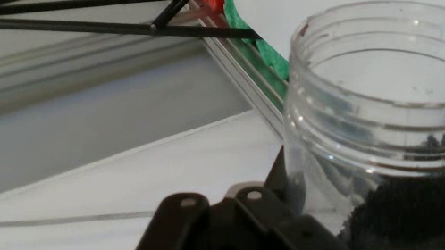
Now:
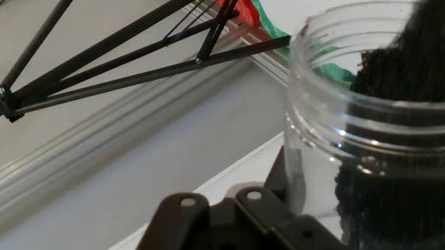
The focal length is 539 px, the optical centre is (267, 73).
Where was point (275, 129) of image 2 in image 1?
[209, 118]
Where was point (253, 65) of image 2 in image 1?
[203, 49]
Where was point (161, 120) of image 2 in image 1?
[94, 77]
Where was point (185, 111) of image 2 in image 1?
[122, 75]
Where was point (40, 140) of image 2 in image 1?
out of view
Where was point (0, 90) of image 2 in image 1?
out of view
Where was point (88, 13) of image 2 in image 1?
out of view
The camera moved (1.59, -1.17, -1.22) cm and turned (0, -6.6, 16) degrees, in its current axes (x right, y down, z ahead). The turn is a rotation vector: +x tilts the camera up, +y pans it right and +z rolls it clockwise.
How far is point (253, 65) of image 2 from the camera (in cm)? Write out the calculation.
Same point in image 1: (203, 49)
Lens distortion: small
Without the rotation = (203, 49) rotated by (0, 6.6, -16) degrees = (260, 59)
Disparity in x = 260 - 253 = 7 px, too small to triangulate
Estimated depth ≈ 113.3 cm
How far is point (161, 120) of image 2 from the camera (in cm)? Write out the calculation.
Same point in image 1: (94, 77)
Lens distortion: small
Without the rotation = (94, 77) rotated by (0, 6.6, -16) degrees = (167, 115)
Disparity in x = 167 - 161 = 6 px, too small to triangulate
Estimated depth ≈ 107.7 cm
